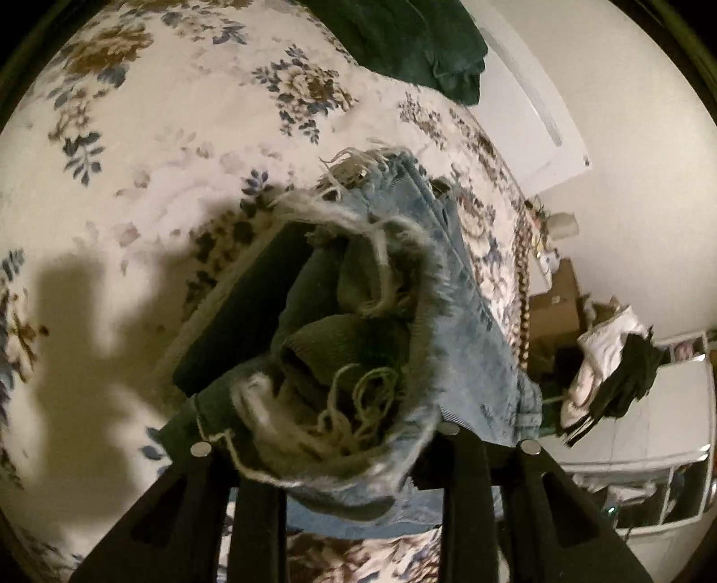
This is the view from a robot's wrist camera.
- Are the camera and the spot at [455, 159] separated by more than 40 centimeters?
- yes
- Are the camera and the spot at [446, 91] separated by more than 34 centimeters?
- yes
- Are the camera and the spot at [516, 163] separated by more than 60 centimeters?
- yes
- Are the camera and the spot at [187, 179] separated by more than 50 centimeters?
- no
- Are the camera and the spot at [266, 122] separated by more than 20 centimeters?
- yes
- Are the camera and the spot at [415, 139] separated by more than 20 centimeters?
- yes
